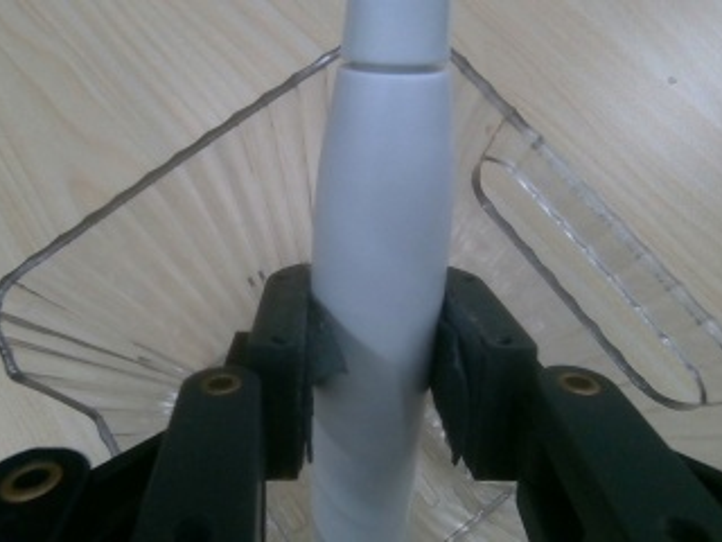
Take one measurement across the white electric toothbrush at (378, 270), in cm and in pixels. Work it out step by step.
Physical span ~ 2.3 cm
Endpoints: (311, 267), (444, 274)
Span in the image = sqrt((444 - 311)**2 + (274 - 267)**2) = 133 px
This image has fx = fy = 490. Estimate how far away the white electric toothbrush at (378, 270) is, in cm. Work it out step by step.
Depth = focal length * physical span / span in the image = 490 * 2.3 / 133 = 8.5 cm
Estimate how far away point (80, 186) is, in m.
0.21
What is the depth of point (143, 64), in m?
0.22
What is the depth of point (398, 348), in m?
0.09
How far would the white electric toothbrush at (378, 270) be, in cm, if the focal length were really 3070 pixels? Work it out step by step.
Depth = focal length * physical span / span in the image = 3070 * 2.3 / 133 = 53.1 cm
